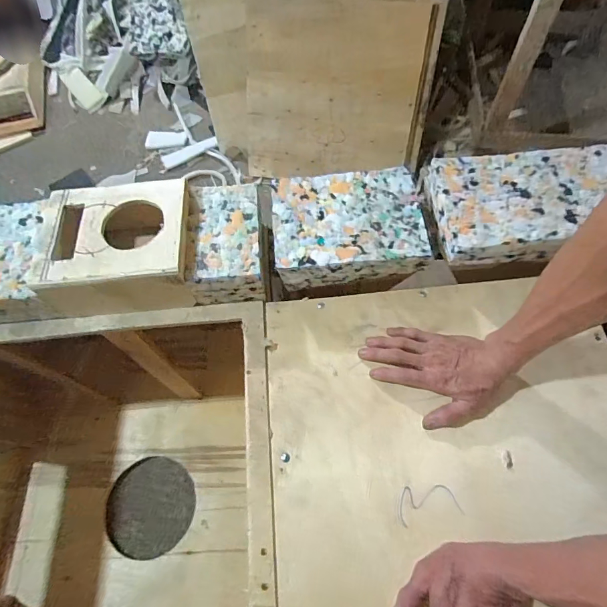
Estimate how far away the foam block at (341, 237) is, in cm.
60.0
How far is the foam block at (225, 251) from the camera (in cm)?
58.5
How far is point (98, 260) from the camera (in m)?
0.524
